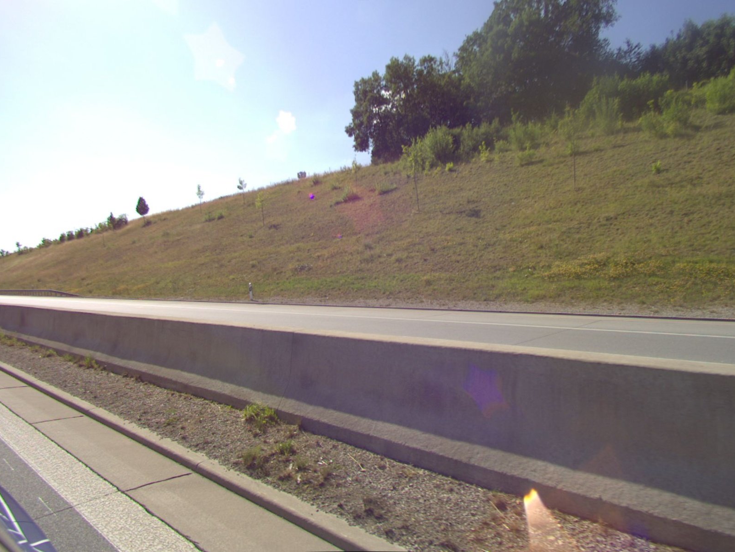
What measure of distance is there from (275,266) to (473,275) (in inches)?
673

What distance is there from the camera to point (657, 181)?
24.0m

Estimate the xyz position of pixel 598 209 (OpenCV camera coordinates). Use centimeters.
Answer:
(1188, -333, 2356)

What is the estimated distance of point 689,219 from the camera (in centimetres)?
1939

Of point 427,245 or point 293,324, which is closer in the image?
point 293,324

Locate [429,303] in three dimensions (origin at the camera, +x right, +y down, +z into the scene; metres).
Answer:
(2.70, 1.15, 19.94)

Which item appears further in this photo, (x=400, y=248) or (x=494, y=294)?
(x=400, y=248)

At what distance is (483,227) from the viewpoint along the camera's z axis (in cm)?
2700

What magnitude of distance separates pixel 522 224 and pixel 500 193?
725cm

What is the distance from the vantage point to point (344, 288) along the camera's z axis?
25862 millimetres

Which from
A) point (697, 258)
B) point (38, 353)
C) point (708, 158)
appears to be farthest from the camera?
point (708, 158)

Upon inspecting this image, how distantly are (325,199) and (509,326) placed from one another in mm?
44009

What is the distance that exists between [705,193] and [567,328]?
1519cm

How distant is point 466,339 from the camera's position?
30.9 feet

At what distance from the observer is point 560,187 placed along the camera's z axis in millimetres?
28524

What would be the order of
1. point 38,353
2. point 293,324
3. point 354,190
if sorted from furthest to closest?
1. point 354,190
2. point 293,324
3. point 38,353

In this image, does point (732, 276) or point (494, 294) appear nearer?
point (732, 276)

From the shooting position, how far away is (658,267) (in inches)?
664

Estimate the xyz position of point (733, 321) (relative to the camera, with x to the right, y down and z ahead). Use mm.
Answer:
(9804, 1187, 12321)

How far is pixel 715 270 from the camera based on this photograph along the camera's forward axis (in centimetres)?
1554

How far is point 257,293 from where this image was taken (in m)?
30.4

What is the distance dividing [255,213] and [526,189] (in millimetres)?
40786

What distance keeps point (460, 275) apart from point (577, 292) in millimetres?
6114
